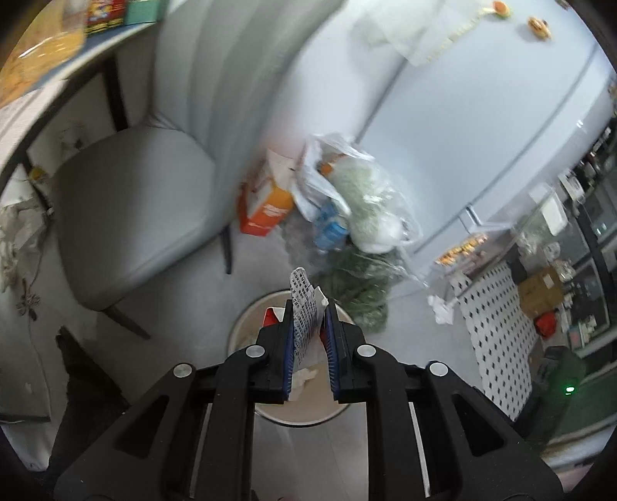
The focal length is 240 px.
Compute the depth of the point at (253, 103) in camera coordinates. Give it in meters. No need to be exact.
The depth is 0.25 meters.
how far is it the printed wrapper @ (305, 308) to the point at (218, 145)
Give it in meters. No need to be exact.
They're about 0.42 meters apart.
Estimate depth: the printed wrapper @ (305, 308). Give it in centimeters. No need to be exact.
11 centimeters, roughly.
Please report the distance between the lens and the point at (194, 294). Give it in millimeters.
Around 732 millimeters.
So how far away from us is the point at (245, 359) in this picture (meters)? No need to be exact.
Its depth is about 0.07 meters.
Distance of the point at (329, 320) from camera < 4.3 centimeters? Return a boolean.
false
